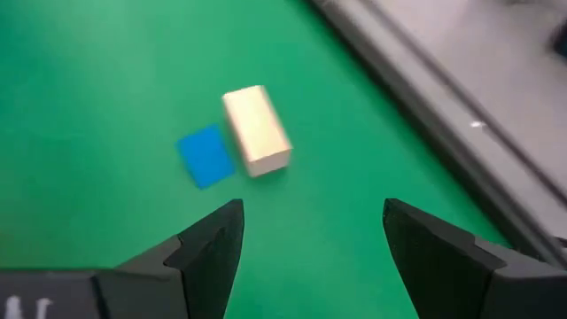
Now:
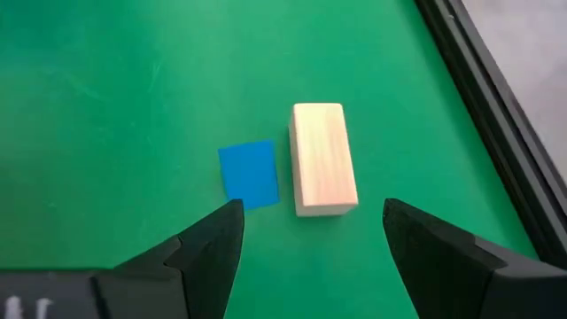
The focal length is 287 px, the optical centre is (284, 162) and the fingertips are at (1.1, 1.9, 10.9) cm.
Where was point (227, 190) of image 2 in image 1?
[191, 171]
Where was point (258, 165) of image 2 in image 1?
[209, 144]
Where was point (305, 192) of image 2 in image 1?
[249, 152]
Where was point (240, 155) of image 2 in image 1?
[193, 139]
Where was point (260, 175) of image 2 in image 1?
[213, 152]
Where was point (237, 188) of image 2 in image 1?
[200, 168]
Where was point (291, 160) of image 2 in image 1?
[233, 135]
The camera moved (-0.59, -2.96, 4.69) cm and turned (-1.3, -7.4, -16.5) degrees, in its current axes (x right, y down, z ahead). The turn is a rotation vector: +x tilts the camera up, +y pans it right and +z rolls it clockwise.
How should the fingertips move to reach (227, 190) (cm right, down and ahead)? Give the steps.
Same point in image 1: (191, 171)
Lens distortion: small
With the camera's turn undone = (191, 171) rotated by (1.3, 7.4, 16.5) degrees = (232, 144)
Shift in y = 144 - 190 = -46 px
Pixels from centre = 144 - 162 = -18 px
Depth = (focal length * move down - pixels from centre * move ahead) / shift = (287 * (-2.96) - (-18) * 4.69) / (-46) = (-849.52 - (-84.42)) / (-46) = -765.1 / (-46) = 16.6 cm
Right of the camera = (x - centre x) * depth / focal length = (227 - 284) * 16.6 / 287 = -3.3 cm
Down from the camera = (y - centre y) * depth / focal length = (190 - 162) * 16.6 / 287 = 1.6 cm
From the fingertips = (right, down, depth) - fingertips = (-3.3, 1.6, 16.6) - (1.1, 1.9, 10.9) = (-4.4, -0.3, 5.7) cm
Would the fingertips close on that exact spot? no
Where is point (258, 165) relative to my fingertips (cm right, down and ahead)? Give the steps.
Same point in image 1: (209, 144)
Lens distortion: small
With the camera's turn undone = (209, 144) rotated by (1.3, 7.4, 16.5) degrees = (256, 123)
Shift in y = 123 - 165 = -42 px
Pixels from centre = 123 - 162 = -39 px
Depth = (focal length * move down - pixels from centre * move ahead) / shift = (287 * (-2.96) - (-39) * 4.69) / (-42) = (-849.52 - (-182.91)) / (-42) = -666.61 / (-42) = 15.9 cm
Right of the camera = (x - centre x) * depth / focal length = (258 - 284) * 15.9 / 287 = -1.4 cm
Down from the camera = (y - centre y) * depth / focal length = (165 - 162) * 15.9 / 287 = 0.2 cm
From the fingertips = (right, down, depth) - fingertips = (-1.4, 0.2, 15.9) - (1.1, 1.9, 10.9) = (-2.5, -1.7, 5.0) cm
Would the fingertips close on that exact spot? no
